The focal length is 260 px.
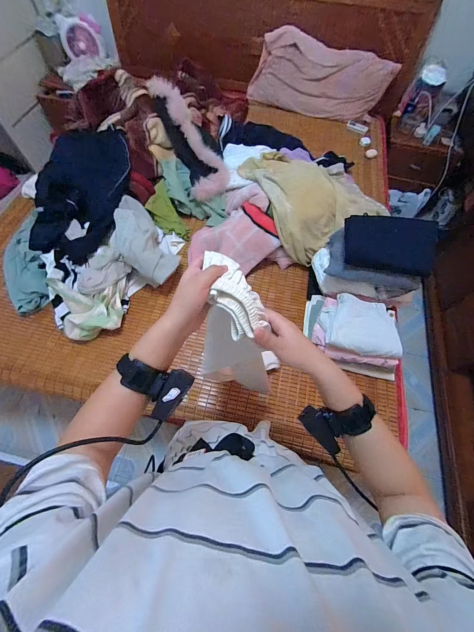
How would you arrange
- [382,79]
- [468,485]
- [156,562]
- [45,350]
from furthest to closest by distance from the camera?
[382,79]
[468,485]
[45,350]
[156,562]

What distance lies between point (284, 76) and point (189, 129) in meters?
0.854

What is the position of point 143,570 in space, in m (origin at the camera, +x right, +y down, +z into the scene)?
(-0.063, 0.171, 0.178)

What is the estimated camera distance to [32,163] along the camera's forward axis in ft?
6.595

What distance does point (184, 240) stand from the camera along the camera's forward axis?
1182 mm

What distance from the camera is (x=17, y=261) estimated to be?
3.471 feet

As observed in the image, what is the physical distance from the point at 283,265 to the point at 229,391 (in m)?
0.579

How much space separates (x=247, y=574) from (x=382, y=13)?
7.303 ft

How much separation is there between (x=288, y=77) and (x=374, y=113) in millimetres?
567

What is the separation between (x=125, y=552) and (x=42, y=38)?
2.862m

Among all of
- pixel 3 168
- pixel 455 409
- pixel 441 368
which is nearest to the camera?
pixel 455 409

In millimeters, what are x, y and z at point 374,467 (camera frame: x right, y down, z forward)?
(192, 212, 370)

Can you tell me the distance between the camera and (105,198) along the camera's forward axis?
109.2cm

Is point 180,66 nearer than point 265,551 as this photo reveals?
No

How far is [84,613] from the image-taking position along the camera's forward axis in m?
0.146

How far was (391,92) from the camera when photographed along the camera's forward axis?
63.69 inches

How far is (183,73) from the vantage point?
1.572m

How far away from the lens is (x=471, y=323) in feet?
4.169

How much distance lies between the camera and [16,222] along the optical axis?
1213 mm

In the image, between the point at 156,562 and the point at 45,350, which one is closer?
the point at 156,562

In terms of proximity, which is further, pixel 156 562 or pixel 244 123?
pixel 244 123

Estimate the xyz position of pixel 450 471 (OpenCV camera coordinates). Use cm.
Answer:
(96.8, 70.2, 119.8)

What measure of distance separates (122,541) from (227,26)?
2.284m
